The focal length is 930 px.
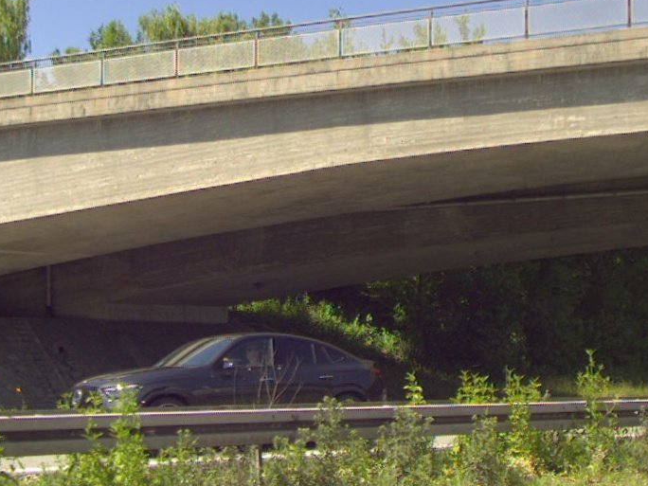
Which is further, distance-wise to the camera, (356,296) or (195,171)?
(356,296)

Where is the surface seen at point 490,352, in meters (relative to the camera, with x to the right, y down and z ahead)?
(7.26, 4.77, 42.75)

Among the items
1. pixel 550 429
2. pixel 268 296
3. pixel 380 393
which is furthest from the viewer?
pixel 268 296

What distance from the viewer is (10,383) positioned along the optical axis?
94.0ft

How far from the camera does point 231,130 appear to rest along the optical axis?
23531 mm

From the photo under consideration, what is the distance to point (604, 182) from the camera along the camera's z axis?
31.2m

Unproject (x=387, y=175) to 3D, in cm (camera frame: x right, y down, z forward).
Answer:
(154, -165, 2483)

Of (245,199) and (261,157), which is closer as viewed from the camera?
(261,157)

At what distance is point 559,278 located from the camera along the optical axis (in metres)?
44.6

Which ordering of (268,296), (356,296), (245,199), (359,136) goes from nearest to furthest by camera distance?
1. (359,136)
2. (245,199)
3. (268,296)
4. (356,296)

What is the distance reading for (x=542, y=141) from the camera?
2269cm

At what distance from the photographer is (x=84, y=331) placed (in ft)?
109

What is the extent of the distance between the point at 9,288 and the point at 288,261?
36.8ft

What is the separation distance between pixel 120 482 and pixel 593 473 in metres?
5.16

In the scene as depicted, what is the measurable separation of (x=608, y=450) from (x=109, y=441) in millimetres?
6488

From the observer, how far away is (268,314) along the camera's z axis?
3948cm

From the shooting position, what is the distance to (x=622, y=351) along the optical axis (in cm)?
4844

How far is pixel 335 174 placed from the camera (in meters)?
24.4

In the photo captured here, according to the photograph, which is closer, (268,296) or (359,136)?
(359,136)

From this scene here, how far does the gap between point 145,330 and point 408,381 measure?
2549 cm

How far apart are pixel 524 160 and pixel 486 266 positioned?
1802cm

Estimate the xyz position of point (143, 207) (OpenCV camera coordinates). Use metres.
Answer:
(-5.01, -0.94, 25.60)

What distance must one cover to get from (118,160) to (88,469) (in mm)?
16721
